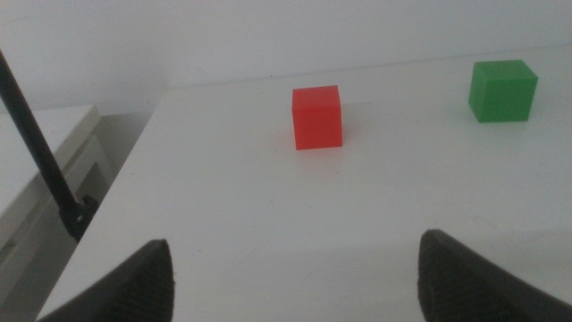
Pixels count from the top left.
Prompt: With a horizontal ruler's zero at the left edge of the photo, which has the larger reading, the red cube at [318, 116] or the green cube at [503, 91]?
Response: The green cube.

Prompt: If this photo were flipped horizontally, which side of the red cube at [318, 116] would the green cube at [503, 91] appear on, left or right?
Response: Left.

